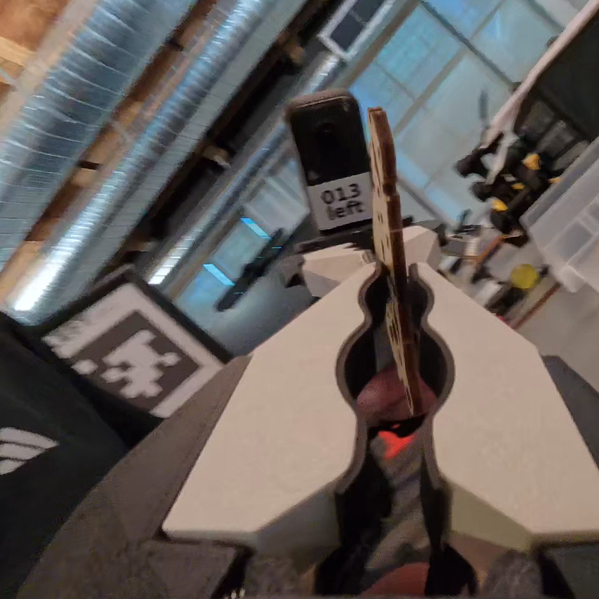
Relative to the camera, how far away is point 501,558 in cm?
6.1

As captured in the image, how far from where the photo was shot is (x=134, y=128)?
139.01 inches

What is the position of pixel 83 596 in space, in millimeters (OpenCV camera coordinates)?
(-24, 35, 62)

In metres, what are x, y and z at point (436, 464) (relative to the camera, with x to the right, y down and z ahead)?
(0.022, 0.026, 0.069)

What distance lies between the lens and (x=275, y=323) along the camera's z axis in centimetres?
420.8

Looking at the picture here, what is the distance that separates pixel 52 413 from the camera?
30.0cm

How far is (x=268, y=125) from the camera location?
4683mm

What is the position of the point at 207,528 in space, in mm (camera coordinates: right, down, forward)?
(-11, 31, 67)

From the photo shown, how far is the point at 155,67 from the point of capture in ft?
12.546

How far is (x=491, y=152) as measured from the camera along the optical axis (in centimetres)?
121.2

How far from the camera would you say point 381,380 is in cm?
25.6

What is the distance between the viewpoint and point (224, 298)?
14.787 feet
